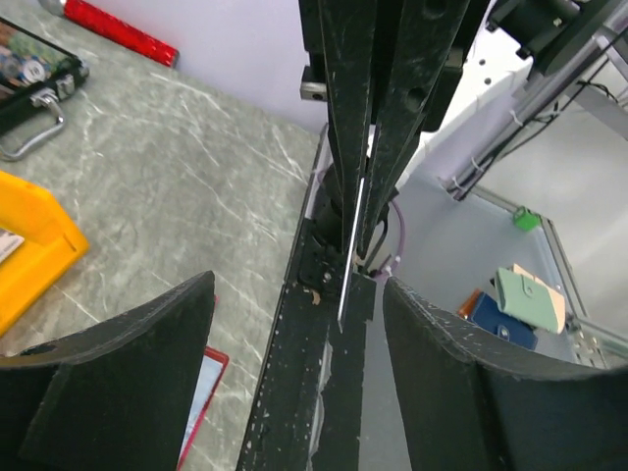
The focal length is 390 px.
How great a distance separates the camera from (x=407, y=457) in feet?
1.357

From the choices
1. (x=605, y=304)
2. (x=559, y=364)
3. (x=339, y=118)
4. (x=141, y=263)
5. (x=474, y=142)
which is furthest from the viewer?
(x=605, y=304)

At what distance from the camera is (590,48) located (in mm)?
541

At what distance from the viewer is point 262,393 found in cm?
39.3

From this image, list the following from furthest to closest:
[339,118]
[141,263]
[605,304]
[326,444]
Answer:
[605,304] > [141,263] > [326,444] > [339,118]

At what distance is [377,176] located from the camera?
0.166m

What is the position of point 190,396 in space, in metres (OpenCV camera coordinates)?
(-0.039, 0.050, 0.121)

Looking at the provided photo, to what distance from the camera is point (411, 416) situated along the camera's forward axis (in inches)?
4.06

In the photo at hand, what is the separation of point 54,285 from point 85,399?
0.383m

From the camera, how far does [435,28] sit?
5.08 inches

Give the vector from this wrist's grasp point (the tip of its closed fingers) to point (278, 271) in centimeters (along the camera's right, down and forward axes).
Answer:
(-3.9, 2.5, 34.8)

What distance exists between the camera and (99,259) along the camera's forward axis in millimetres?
413

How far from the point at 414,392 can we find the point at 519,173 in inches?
34.98

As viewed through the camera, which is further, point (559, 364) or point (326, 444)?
point (326, 444)

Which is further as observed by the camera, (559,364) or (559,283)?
(559,283)

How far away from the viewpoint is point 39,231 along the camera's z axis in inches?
14.83

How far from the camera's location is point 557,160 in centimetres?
82.0

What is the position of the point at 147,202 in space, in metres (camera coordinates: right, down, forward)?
(-0.208, -0.045, 0.482)

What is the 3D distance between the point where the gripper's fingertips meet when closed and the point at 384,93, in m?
0.082

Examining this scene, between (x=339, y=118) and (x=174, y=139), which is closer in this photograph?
(x=339, y=118)

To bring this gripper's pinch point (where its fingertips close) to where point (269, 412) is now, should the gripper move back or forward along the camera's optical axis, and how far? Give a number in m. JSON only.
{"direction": "forward", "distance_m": 0.236}

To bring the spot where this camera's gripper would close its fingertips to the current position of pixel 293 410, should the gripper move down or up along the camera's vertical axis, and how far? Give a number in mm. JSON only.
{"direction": "down", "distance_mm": 161}

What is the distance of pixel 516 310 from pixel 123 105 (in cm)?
65.4

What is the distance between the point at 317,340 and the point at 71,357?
1.320 ft

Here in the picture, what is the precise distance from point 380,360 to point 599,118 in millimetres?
553

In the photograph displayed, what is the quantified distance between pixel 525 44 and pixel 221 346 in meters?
0.447

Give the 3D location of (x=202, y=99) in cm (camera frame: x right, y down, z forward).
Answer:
(-18.8, -23.6, 65.3)
